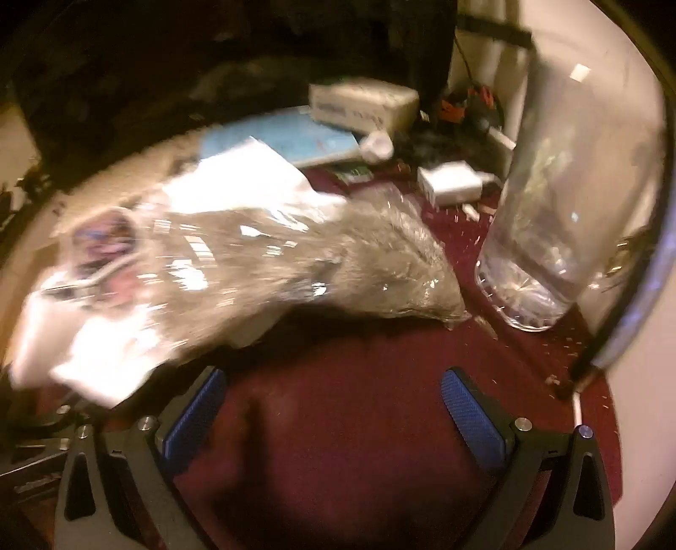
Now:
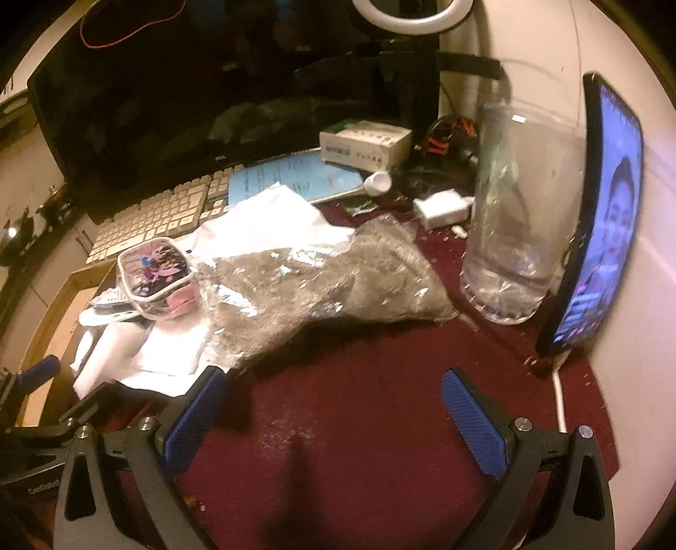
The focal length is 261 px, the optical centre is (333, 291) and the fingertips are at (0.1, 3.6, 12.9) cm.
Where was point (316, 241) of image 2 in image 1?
[297, 202]
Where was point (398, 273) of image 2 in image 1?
[403, 254]
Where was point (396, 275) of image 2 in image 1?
[400, 255]
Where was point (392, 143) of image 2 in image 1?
[397, 101]
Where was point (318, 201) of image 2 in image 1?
[303, 164]
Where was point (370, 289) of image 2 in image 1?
[367, 269]
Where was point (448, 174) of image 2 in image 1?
[460, 144]
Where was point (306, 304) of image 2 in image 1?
[275, 280]
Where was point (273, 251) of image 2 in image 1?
[238, 210]
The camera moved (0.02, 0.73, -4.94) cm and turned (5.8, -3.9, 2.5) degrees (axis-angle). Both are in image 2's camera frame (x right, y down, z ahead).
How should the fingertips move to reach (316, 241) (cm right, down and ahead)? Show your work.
Same point in image 1: (297, 202)
Lens distortion: small
Corrected for the turn = (297, 202) rotated by (-5.8, 3.9, -2.5) degrees = (313, 232)
Disparity in y = 232 − 241 = -9 px, too small to triangulate
Estimated depth ≈ 22.5 cm
Right of the camera = (x − centre x) × depth / focal length = (316 − 333) × 22.5 / 261 = -1.5 cm
Down from the camera = (y − centre y) × depth / focal length = (241 − 291) × 22.5 / 261 = -4.3 cm
Offset = (right, down, depth) − fingertips = (-1.5, -4.3, 22.5) − (0.1, 3.6, 12.9) = (-1.6, -7.9, 9.6) cm
Between the fingers? no
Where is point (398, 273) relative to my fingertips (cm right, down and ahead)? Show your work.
Same point in image 1: (403, 254)
Lens distortion: small
Corrected for the turn = (403, 254) rotated by (-5.8, 3.9, -2.5) degrees = (421, 277)
Disparity in x = 421 − 398 = 23 px
Pixels from centre = 421 − 333 = 88 px
Depth = (focal length × move right − pixels from centre × move ahead) / disparity = (261 × 0.02 − 88 × (-4.94)) / 23 = (5.22 − (-434.72)) / 23 = 439.94 / 23 = 19.1 cm
Right of the camera ≈ 4.9 cm
Down from the camera ≈ -1.4 cm
Offset = (right, down, depth) − fingertips = (4.9, -1.4, 19.1) − (0.1, 3.6, 12.9) = (4.8, -5.0, 6.2) cm
Between the fingers? no
